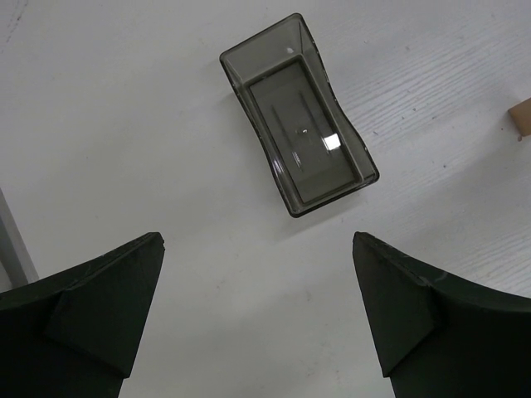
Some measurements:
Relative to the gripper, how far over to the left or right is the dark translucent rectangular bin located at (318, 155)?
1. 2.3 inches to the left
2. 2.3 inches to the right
2
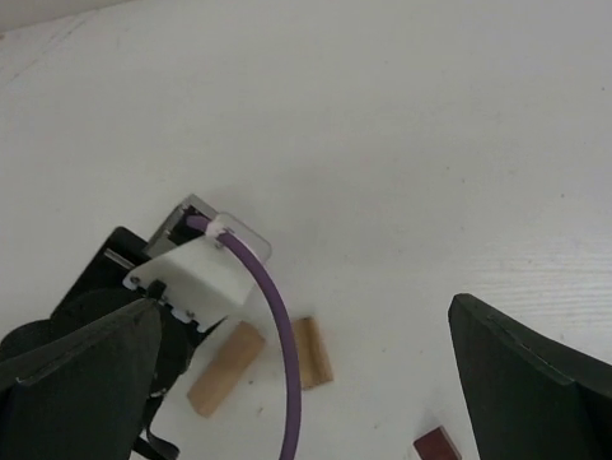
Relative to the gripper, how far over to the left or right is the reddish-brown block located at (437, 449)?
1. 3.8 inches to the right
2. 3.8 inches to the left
1
